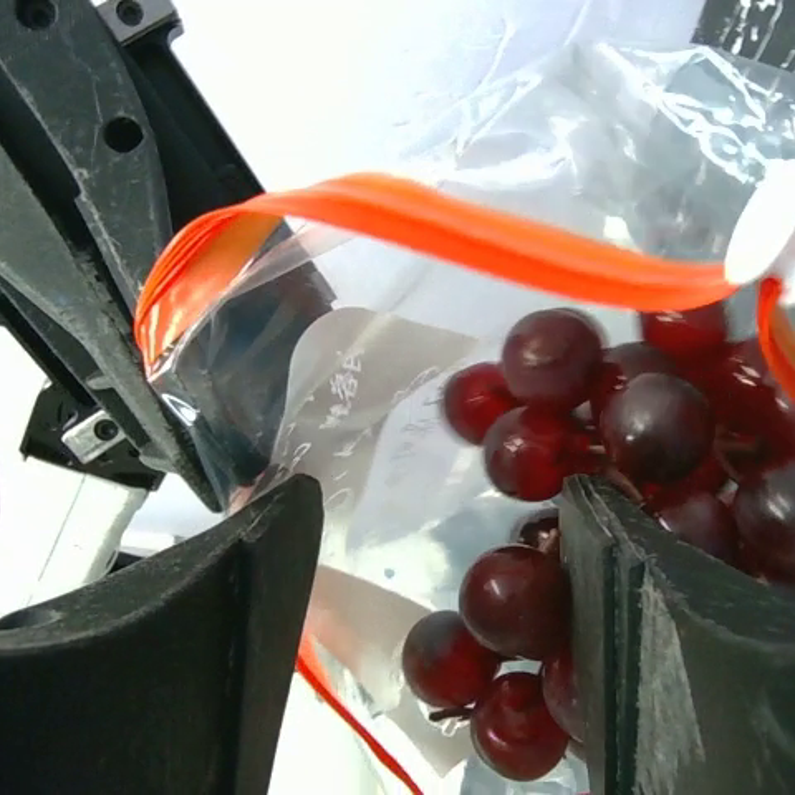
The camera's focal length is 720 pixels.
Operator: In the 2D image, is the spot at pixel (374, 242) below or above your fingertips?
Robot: above
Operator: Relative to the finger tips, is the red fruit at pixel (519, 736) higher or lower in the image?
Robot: lower
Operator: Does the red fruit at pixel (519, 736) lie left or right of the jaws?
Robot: right
